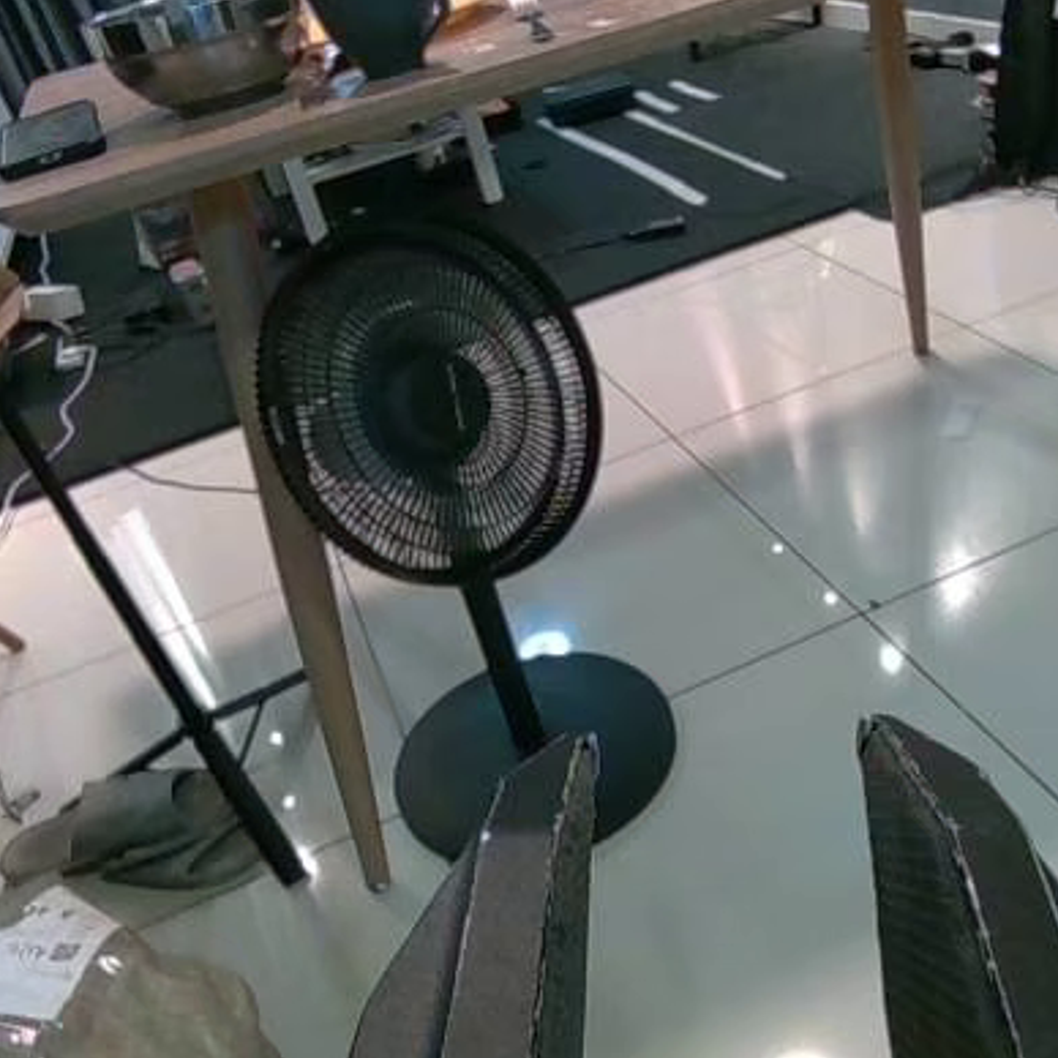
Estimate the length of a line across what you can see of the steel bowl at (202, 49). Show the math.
Physical size: about 13.2 cm
Edge pixels: (110, 70), (294, 29)
Size in pixels = sqrt((294 - 110)^2 + (70 - 29)^2) = 189 px
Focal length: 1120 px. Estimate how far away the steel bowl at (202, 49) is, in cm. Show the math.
Distance = focal length * physical size / size in pixels = 1120 * 13.2 / 189 = 78.2 cm
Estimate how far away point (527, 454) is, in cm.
95.3
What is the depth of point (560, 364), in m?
0.964
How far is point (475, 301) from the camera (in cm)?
92.6
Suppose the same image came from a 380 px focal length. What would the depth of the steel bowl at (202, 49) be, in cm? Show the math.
Distance = focal length * physical size / size in pixels = 380 * 13.2 / 189 = 26.5 cm
